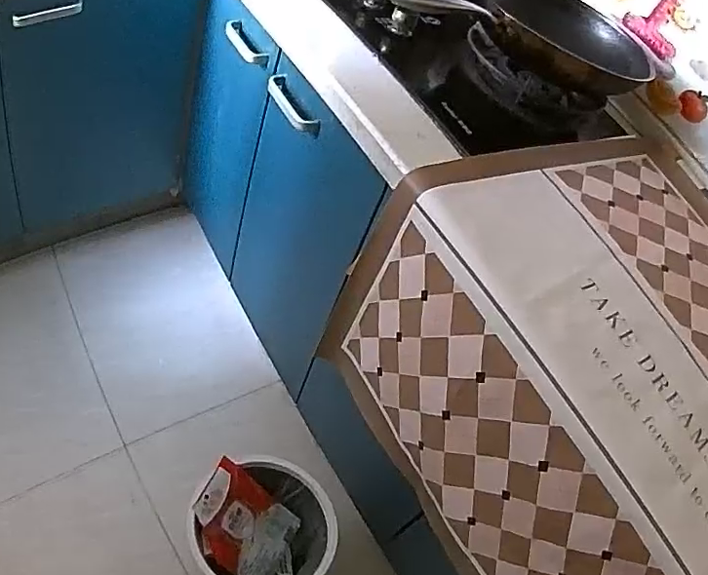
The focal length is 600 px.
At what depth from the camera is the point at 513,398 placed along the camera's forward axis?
0.606m

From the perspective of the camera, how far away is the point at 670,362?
0.618 m

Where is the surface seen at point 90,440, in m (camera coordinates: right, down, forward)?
(-0.565, 0.293, 1.141)

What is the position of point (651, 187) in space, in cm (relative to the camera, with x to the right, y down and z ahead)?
(45.5, -17.5, 84.4)

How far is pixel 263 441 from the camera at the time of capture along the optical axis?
4.075ft

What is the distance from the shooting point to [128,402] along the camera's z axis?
1214 mm

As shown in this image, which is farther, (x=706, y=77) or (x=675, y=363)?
(x=706, y=77)

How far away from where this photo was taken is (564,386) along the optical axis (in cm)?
55.3

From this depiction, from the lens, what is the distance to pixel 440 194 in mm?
670

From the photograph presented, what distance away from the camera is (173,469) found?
1151mm

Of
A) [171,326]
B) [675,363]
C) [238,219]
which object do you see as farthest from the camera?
[171,326]

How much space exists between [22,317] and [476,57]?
112.3 centimetres

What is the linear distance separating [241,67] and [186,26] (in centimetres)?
23.3

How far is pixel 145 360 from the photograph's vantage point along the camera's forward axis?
1.288m

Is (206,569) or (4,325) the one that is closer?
(206,569)

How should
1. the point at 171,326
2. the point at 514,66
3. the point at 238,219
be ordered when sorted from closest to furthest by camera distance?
the point at 514,66
the point at 238,219
the point at 171,326

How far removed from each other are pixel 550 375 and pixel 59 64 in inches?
40.76

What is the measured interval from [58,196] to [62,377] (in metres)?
0.417

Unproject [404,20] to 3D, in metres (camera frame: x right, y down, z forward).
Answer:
(0.066, -0.427, 0.876)

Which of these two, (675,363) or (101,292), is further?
(101,292)

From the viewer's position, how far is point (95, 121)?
3.834ft

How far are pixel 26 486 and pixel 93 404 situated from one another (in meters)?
0.232

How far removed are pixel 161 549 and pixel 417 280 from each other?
76.4 centimetres
